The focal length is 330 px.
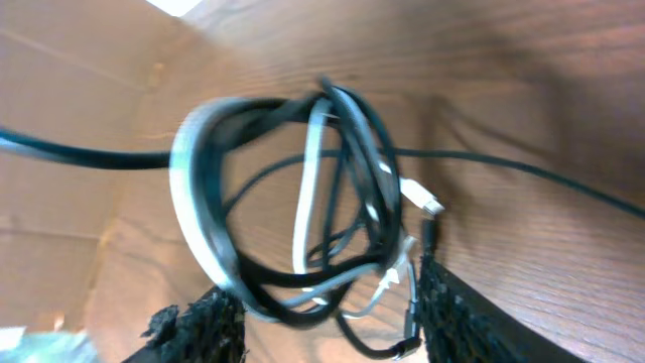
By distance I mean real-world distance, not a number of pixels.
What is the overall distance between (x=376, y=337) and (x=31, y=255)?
803 mm

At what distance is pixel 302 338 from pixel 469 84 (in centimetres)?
25.5

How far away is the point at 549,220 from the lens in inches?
7.48

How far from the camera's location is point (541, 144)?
202 millimetres

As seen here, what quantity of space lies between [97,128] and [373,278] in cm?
76.6

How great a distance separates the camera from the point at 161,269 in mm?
531

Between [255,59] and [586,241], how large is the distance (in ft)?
1.478

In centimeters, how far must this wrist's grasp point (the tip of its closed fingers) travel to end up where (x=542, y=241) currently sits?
16.1

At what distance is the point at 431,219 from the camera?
23.9 centimetres

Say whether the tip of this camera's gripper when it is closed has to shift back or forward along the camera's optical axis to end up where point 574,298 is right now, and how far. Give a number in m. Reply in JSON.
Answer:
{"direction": "forward", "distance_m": 0.079}

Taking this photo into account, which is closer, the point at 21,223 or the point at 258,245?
the point at 258,245

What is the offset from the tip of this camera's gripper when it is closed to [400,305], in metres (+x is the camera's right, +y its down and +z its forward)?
(0.060, 0.057, 0.144)

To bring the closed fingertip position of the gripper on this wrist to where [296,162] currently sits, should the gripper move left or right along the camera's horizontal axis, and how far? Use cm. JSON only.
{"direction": "left", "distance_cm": 2.4}

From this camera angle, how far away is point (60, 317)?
0.736m

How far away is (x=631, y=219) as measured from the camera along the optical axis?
6.54 inches

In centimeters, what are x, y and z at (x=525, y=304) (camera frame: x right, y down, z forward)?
(11.9, 7.2, 18.8)

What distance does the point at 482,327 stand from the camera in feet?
0.197

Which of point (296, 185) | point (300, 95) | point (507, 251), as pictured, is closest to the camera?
point (507, 251)

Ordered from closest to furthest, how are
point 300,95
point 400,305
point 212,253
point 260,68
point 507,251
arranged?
point 212,253 → point 507,251 → point 400,305 → point 300,95 → point 260,68

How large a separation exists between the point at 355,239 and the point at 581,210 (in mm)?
158

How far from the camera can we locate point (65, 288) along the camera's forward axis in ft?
2.429

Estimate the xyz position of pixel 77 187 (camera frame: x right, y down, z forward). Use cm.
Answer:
(-55.3, 1.6, 73.9)

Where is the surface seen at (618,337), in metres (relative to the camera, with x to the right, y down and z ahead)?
(0.146, 0.077, 0.159)

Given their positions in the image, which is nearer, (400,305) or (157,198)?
(400,305)

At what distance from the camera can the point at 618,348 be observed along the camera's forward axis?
0.520 feet

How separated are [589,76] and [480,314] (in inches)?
8.04
